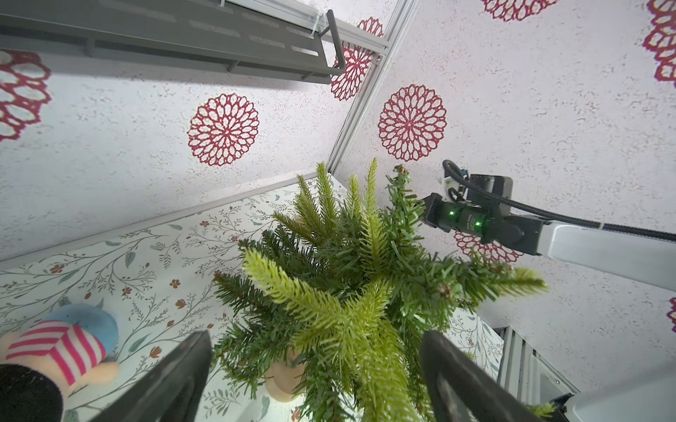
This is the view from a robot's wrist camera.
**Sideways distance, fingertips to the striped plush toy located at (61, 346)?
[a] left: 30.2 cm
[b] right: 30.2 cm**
a

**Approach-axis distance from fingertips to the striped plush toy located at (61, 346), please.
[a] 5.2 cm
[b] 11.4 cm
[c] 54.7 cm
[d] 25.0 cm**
b

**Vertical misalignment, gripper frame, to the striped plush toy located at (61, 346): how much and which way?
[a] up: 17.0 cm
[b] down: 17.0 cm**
b

